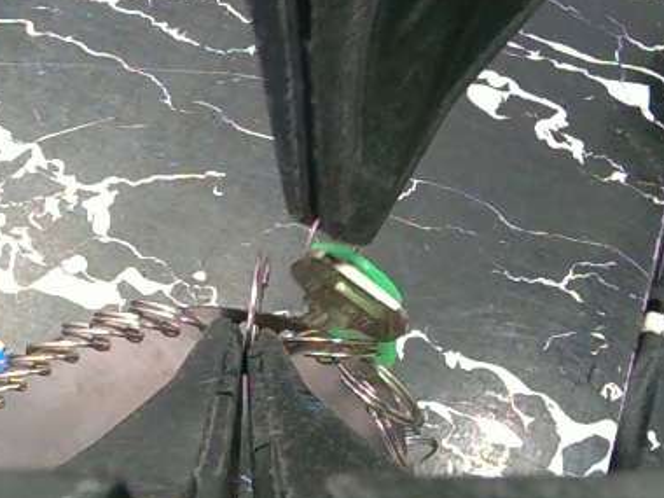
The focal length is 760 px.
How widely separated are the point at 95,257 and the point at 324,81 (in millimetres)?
174

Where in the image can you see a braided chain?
(53,348)

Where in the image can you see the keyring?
(257,285)

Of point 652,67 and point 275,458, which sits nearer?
point 275,458

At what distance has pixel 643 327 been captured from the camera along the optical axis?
275mm

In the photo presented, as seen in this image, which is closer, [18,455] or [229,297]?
[18,455]

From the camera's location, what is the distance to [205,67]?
306mm

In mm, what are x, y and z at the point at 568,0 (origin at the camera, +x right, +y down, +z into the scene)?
(106, -112, 352)

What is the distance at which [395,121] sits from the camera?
11.8 cm

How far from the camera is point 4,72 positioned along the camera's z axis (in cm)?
29.1

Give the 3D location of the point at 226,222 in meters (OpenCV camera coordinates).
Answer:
(-0.039, -0.009, 0.270)

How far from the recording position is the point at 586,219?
29.2 cm

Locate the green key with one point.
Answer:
(353, 292)

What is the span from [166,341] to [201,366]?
0.04 metres

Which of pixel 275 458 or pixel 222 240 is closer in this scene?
pixel 275 458

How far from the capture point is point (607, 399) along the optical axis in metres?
0.26

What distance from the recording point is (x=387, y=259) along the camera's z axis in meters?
0.27

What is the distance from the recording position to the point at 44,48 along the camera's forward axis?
0.986 ft

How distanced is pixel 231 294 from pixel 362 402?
11.1 cm

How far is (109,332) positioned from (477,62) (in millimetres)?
91
